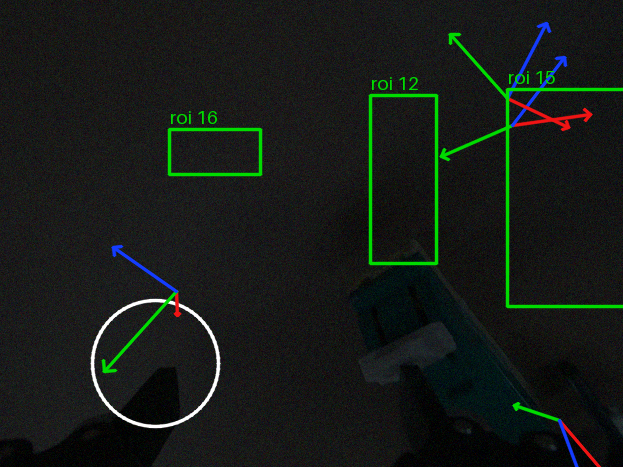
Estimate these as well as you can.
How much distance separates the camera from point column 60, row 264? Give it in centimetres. 25.2 cm
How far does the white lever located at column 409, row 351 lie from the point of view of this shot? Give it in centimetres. 15.6 cm
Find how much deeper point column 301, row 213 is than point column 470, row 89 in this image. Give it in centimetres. 3.6 cm
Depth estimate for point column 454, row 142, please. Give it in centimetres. 17.9 cm
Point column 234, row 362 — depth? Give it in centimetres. 25.2 cm
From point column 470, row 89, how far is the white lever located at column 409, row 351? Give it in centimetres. 12.0 cm
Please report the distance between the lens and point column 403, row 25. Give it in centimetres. 16.7 cm
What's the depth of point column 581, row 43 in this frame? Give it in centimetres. 15.7 cm
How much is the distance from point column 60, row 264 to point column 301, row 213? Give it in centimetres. 17.3 cm
